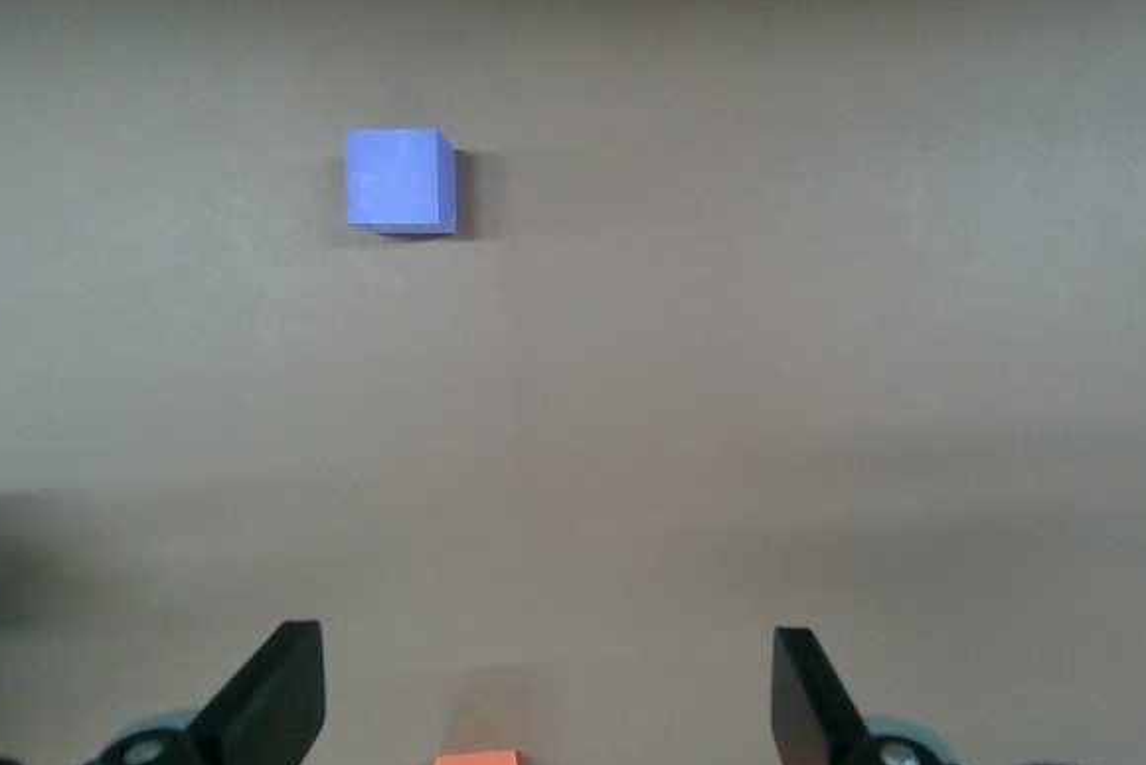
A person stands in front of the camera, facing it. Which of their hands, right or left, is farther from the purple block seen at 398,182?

left

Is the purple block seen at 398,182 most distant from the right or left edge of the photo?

right

